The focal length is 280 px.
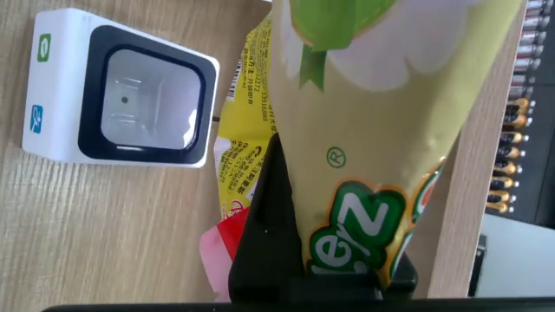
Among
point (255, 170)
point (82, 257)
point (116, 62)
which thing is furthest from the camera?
point (82, 257)

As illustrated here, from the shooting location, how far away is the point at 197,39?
25.5 cm

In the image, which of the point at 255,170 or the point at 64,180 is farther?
the point at 64,180

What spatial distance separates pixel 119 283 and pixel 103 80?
0.19m

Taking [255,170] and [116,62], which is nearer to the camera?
[255,170]

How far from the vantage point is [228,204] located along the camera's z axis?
11.5 cm

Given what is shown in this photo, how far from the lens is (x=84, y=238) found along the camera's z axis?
224 mm

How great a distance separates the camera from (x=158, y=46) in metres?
0.18

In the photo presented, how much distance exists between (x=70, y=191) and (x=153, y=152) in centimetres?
7.7

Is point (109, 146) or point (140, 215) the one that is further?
point (140, 215)

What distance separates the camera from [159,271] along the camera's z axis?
28.3cm

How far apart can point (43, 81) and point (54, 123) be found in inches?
1.10

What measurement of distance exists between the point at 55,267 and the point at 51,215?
0.04 m

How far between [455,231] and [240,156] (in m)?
0.25

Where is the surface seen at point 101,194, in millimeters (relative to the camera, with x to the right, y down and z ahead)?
(-143, 32, 229)

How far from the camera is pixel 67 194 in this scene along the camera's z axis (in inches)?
8.24

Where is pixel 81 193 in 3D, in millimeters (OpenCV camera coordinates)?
(-151, 30, 216)

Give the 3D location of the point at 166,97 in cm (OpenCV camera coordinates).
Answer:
(-7.5, -3.9, 19.1)

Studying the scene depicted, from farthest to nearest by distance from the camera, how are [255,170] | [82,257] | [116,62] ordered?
[82,257] → [116,62] → [255,170]

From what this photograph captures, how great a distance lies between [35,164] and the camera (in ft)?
0.63

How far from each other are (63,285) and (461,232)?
13.51 inches

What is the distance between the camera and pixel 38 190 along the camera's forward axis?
19.6 centimetres

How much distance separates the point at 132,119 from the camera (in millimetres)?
179
